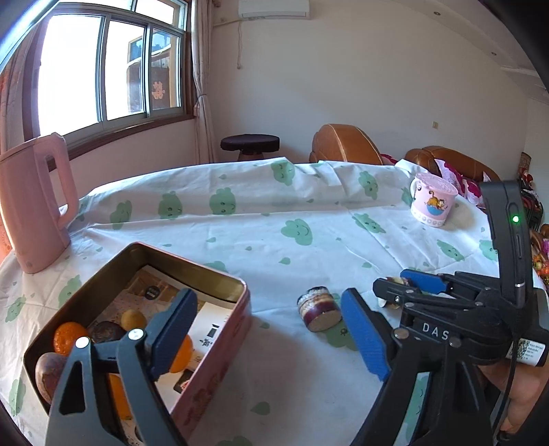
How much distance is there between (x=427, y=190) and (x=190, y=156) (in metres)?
2.19

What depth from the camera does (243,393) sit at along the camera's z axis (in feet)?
0.41

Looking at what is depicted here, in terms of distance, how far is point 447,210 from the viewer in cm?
30.2

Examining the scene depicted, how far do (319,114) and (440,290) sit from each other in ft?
7.92

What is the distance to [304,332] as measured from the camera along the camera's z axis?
17.2cm

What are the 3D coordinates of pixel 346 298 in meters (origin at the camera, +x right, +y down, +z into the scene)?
(0.042, 0.035, 0.104)

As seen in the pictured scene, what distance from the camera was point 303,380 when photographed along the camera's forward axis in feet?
0.44

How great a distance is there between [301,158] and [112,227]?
2.37 metres

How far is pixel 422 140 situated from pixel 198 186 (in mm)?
2867

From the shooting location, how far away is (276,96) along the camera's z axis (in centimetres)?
200.2

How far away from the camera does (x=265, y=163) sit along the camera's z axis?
38.2cm

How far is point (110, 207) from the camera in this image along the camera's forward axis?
0.991ft

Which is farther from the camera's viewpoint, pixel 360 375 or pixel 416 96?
pixel 416 96

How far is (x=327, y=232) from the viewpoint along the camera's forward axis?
11.89 inches

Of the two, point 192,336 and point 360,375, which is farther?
point 192,336

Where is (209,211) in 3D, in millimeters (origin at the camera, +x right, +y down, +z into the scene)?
(-96, -38, 334)

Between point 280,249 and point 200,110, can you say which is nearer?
point 280,249

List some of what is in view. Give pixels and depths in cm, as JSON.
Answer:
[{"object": "yellow-green fruit", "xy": [133, 319], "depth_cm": 14.7}]
